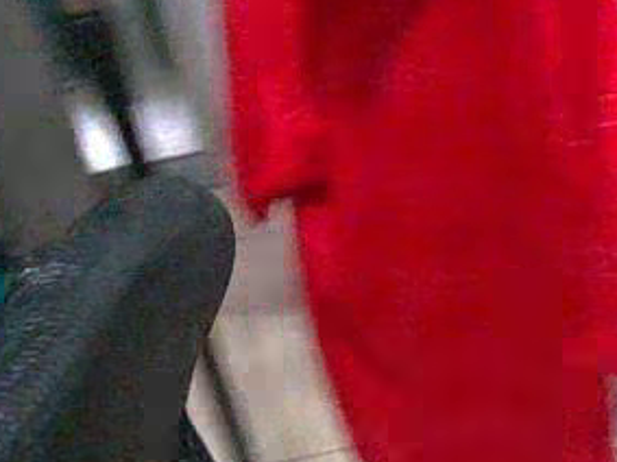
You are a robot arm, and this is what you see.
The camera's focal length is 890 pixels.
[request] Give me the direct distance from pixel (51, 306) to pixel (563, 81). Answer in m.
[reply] 0.43
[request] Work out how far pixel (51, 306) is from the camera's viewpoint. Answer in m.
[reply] 0.07
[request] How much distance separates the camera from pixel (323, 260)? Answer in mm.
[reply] 705
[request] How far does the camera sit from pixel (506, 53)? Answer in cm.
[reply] 49
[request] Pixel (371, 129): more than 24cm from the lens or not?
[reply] Yes
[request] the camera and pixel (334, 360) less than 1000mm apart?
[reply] Yes
